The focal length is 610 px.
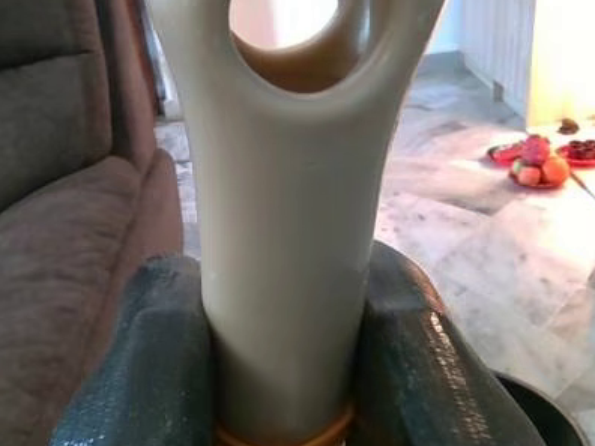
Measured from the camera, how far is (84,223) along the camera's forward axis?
823 millimetres

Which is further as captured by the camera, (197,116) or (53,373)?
(53,373)

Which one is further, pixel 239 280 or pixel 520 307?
pixel 520 307

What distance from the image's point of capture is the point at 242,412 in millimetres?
77

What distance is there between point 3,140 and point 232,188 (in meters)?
0.95

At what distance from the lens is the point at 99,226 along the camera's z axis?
0.83m

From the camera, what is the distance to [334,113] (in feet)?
0.20

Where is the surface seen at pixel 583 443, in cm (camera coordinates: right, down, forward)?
(34.3, 26.8, 77.2)

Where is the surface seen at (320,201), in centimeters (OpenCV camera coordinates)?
(0.2, -0.2, 6.4)

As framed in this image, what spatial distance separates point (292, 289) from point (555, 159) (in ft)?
6.33

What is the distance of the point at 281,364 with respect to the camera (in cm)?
7.3

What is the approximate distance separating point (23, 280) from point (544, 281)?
1.18m

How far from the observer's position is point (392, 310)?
0.248 ft

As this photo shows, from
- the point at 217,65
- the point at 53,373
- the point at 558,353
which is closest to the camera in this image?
the point at 217,65

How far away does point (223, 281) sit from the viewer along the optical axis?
0.230 feet

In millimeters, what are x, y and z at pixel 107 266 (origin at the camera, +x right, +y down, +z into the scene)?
(-257, 59, 802)

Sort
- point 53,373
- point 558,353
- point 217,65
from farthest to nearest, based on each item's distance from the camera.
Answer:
1. point 558,353
2. point 53,373
3. point 217,65

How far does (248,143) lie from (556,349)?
133.4cm

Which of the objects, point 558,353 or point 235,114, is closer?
point 235,114

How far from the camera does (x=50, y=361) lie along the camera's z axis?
58.9 cm

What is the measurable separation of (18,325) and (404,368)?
0.63 metres

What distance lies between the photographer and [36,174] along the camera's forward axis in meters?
0.92

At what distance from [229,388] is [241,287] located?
0.01 meters
